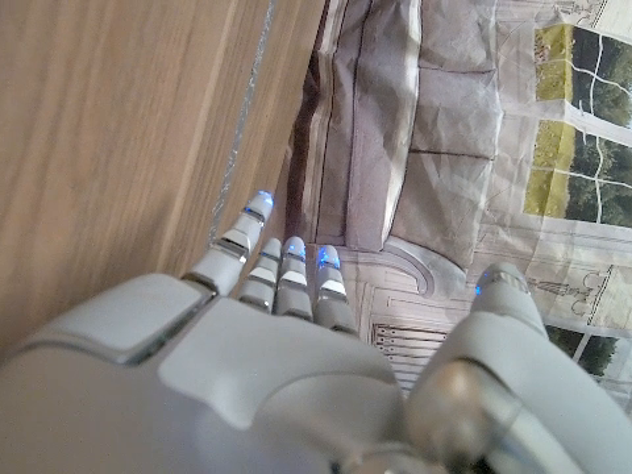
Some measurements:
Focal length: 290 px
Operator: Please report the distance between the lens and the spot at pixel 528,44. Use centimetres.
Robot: 54.5 centimetres
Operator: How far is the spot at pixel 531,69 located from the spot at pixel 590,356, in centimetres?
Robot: 50.5 centimetres
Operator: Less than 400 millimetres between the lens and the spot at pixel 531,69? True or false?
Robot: false
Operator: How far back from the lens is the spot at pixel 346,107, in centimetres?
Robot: 54.7 centimetres
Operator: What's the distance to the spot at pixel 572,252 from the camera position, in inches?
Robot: 19.4 inches
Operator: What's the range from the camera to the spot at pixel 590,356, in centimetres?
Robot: 53.0 centimetres
